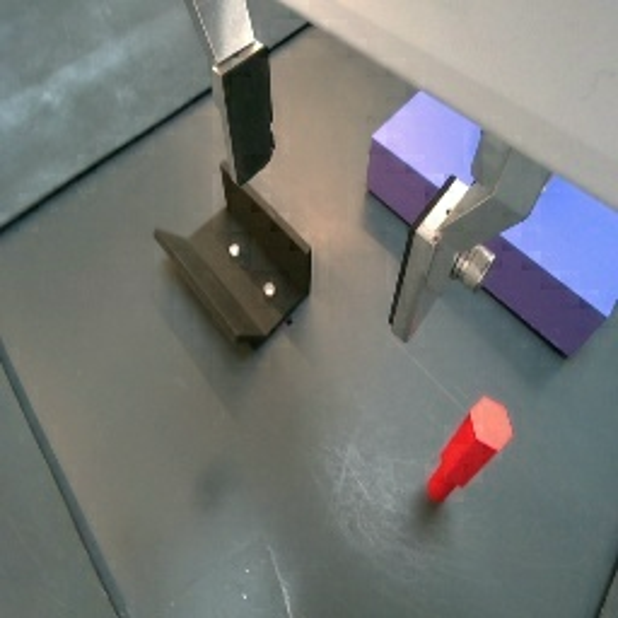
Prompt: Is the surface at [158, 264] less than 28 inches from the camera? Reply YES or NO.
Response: YES

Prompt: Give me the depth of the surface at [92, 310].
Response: Estimated at 13.8 inches.

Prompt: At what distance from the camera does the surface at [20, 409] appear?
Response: It's roughly 11.8 inches from the lens.

